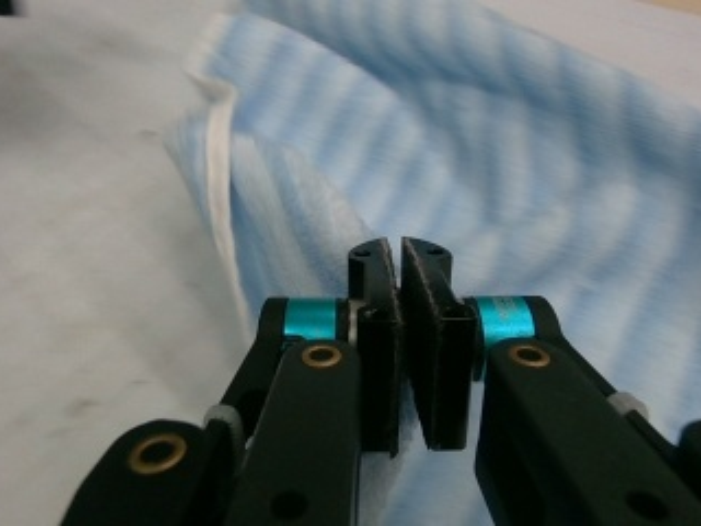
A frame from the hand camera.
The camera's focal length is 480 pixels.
[INFO] sensor-to-spot at pixel (393,345) distance: 7.8 centimetres
[INFO] farther of the spot at pixel (244,384) and the spot at pixel (327,196): the spot at pixel (327,196)
[INFO] the spot at pixel (445,474) distance from viewpoint: 13.4 centimetres
